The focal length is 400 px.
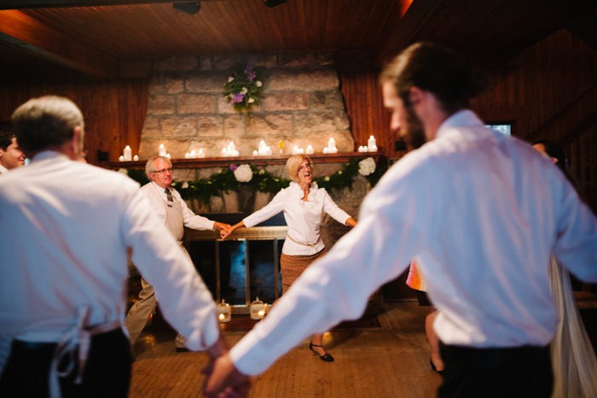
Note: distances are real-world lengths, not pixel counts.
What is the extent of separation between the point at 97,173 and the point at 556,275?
8.70ft

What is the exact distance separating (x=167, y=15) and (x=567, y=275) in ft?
12.7

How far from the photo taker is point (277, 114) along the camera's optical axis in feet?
16.4

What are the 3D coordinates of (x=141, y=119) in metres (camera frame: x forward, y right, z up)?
(5.36, -2.13, 1.08)

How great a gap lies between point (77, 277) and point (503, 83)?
18.7ft

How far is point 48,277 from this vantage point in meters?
1.14

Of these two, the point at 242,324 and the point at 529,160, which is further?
the point at 242,324

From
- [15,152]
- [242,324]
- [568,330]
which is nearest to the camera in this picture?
[568,330]

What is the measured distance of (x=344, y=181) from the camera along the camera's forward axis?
4.68 metres

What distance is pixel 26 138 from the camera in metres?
1.23

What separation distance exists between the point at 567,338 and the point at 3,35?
503cm

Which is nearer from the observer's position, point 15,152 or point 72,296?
point 72,296

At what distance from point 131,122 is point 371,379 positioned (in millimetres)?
4392

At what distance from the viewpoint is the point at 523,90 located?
536cm

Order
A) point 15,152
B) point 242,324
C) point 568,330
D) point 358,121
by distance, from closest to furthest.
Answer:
point 568,330 < point 15,152 < point 242,324 < point 358,121

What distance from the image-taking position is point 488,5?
11.4 ft

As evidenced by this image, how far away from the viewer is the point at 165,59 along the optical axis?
5066mm

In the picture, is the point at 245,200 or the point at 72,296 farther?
the point at 245,200

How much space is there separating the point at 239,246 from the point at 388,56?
2.89 m

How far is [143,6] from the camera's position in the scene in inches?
138

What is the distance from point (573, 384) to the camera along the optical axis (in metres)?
2.40

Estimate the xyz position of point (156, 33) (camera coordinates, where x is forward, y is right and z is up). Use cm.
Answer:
(424, -152, 177)

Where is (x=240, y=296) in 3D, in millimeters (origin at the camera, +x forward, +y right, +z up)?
(4898, -722, -1207)
